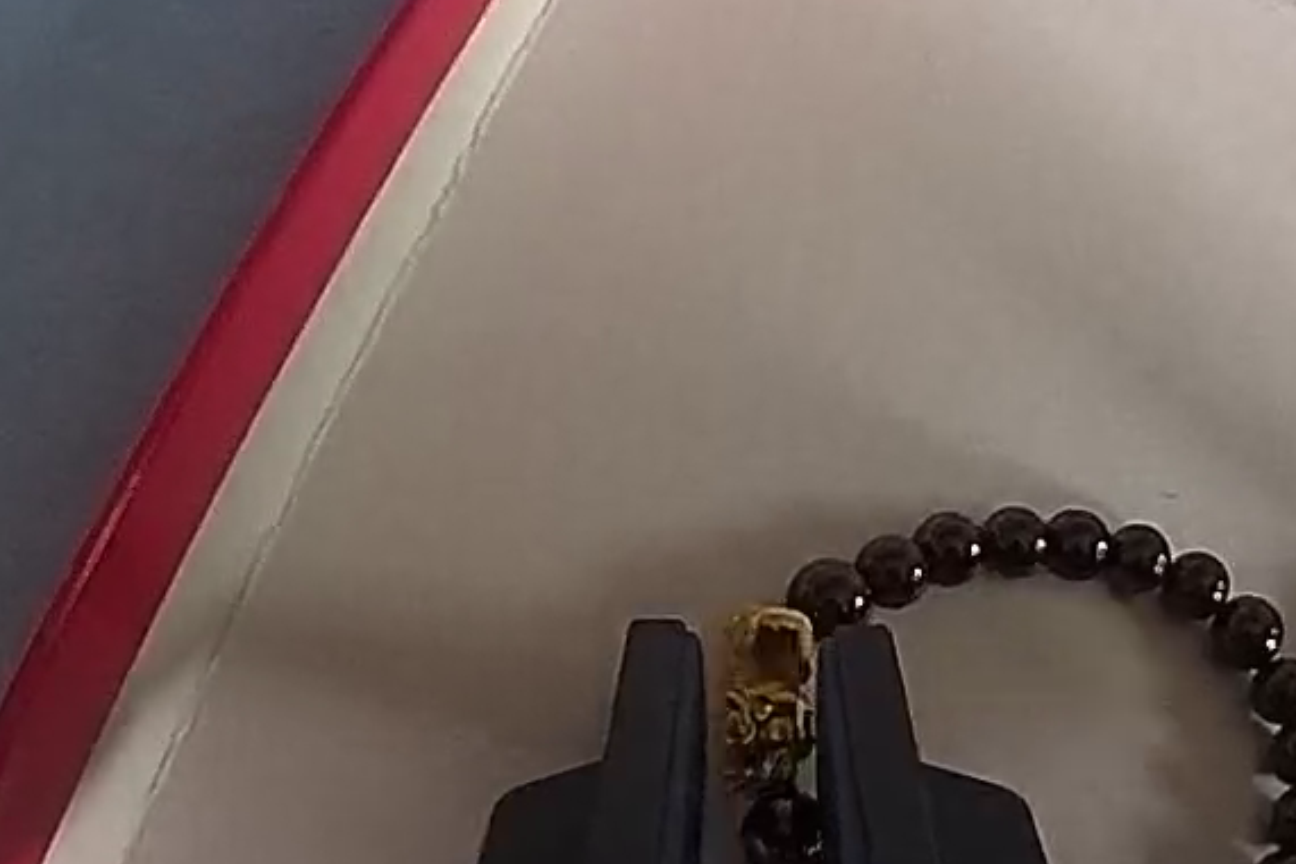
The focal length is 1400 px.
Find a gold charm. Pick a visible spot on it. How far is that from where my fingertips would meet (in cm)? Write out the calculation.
Where the fingertips would meet: at (748, 677), depth ~ 13.1 cm
Gold charm: at (772, 647), depth ~ 13.3 cm
Ahead = object depth - fingertip depth = 13.3 - 13.1 = 0.2 cm
Right of the fingertips ~ 0.2 cm
Down from the fingertips ~ -0.2 cm
Distance = sqrt(ahead**2 + right**2 + down**2) = sqrt(0.2**2 + 0.2**2 + (-0.2)**2) = 0.3 cm
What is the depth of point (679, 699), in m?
0.108
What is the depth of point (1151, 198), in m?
0.180
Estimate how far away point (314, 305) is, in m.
0.127
